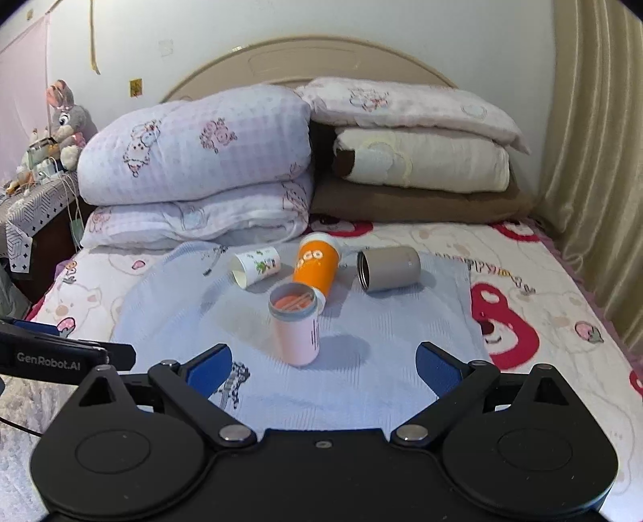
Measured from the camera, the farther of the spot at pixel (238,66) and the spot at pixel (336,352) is the spot at pixel (238,66).
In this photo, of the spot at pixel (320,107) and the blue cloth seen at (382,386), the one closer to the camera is the blue cloth seen at (382,386).
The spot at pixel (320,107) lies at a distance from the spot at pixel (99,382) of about 73.1cm.
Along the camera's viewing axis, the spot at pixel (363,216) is 78.1cm out.
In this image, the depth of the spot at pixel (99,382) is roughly 6.5cm.
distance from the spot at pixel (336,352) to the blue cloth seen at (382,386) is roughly 8.7cm
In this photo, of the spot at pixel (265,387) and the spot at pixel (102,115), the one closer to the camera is the spot at pixel (265,387).
